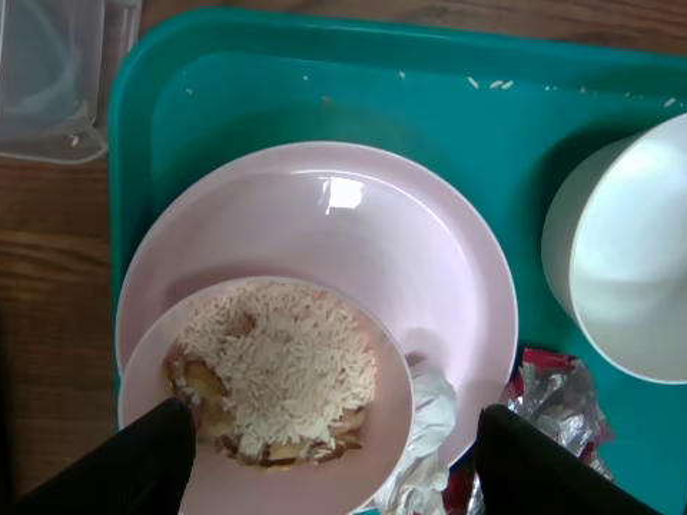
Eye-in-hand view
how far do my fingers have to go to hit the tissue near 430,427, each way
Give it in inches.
1.7 inches to the right, 3.7 inches down and 3.5 inches forward

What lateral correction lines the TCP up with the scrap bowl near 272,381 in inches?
1.1 inches to the left

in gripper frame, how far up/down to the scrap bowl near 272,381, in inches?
2.8 inches down

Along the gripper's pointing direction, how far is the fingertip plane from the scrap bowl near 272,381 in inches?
3.7 inches

